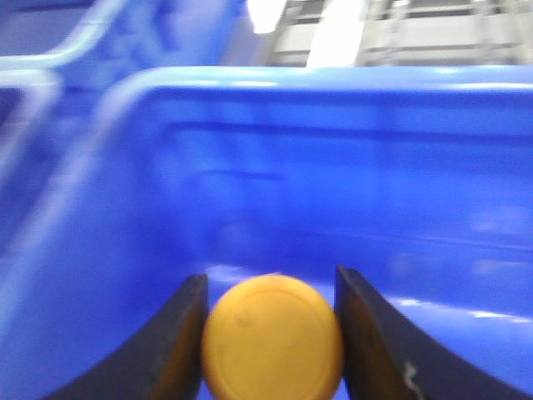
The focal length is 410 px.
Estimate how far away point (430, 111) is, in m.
0.175
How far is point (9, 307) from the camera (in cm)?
15.3
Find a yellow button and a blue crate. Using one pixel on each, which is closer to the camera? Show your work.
Yellow button: pixel (272, 339), depth ≈ 9.9 cm
Blue crate: pixel (231, 174), depth ≈ 26.0 cm
Comparison: 9.9 < 26.0
Answer: yellow button
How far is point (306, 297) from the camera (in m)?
0.105
